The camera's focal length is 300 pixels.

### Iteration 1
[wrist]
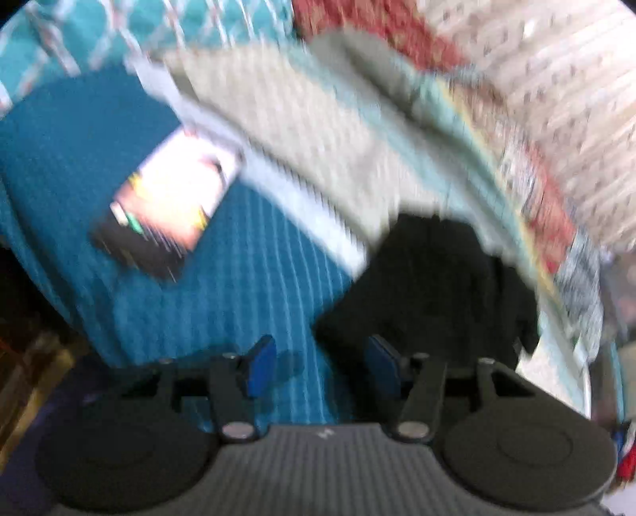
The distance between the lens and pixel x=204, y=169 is 23 centimetres.

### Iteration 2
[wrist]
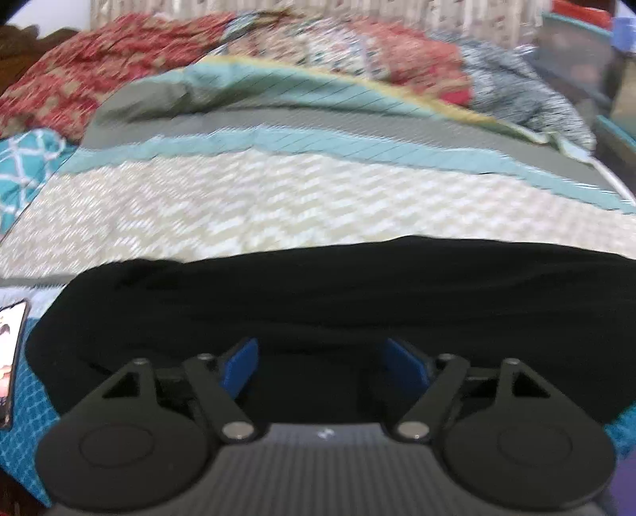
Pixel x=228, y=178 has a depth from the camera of 36 centimetres.
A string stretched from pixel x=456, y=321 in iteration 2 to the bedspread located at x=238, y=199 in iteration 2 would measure 26 centimetres.
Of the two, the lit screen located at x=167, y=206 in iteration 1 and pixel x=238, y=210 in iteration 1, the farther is pixel x=238, y=210 in iteration 1.
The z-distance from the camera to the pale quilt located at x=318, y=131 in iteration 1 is 36 centimetres.
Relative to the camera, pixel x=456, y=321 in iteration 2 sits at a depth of 21 centimetres.
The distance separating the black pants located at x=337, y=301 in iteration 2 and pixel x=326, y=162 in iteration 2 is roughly 25 centimetres.
